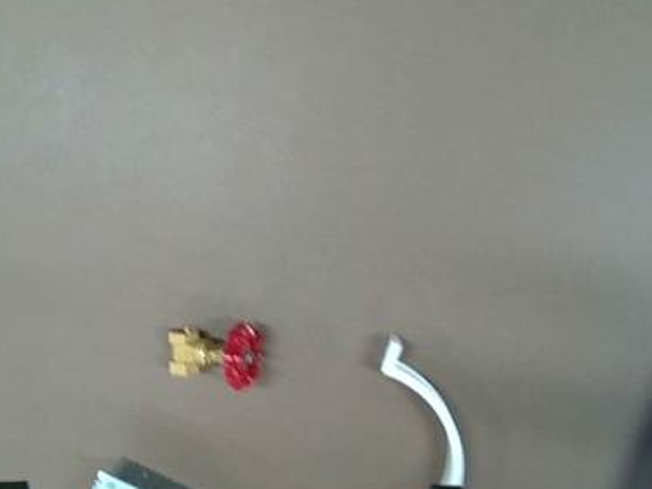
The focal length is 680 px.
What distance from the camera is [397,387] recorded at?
0.538 meters

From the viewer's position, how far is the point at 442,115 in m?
0.522

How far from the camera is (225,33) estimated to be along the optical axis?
526mm

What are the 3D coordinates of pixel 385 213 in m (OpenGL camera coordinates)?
(0.045, 0.024, -0.529)

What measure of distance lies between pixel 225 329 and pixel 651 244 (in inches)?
13.05

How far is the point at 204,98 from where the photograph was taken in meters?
0.530

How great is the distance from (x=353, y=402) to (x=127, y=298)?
0.203 metres

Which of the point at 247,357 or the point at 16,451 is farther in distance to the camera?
the point at 16,451

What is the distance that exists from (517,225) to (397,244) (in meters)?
0.091

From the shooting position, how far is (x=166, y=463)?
0.553 metres

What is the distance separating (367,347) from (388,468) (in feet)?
0.332

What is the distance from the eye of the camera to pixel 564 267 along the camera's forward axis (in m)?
0.525

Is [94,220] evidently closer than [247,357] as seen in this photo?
No

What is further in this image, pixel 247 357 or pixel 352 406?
pixel 352 406

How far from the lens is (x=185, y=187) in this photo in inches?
21.08

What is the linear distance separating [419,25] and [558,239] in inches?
7.57

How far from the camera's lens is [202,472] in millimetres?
552

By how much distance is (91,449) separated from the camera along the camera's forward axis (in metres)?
0.555

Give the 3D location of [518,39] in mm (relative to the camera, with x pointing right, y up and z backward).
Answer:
(142, 152, -516)

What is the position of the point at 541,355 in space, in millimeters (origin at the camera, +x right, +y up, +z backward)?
(165, -86, -531)

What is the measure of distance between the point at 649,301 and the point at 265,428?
0.312 metres
